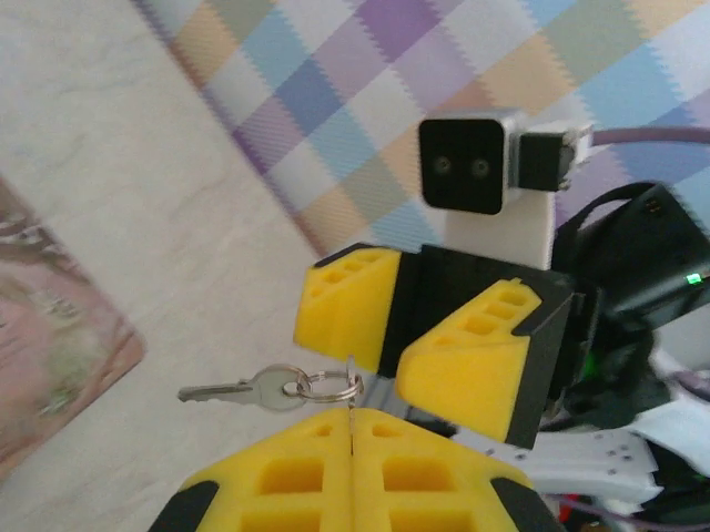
Does the tin at (54, 367) or the spot at pixel (155, 63) sit farther from the camera?
A. the tin at (54, 367)
B. the spot at pixel (155, 63)
B
In this picture, how far from the camera is the spot at pixel (34, 248)?
A. 45 centimeters
B. 29 centimeters
C. 12 centimeters
D. 18 centimeters
B
whats closer to the camera the spot at pixel (303, 171) or the spot at pixel (599, 493)
A. the spot at pixel (599, 493)
B. the spot at pixel (303, 171)
A
distance from camera to the spot at pixel (472, 214)?
A. 21 centimeters
B. 38 centimeters
A
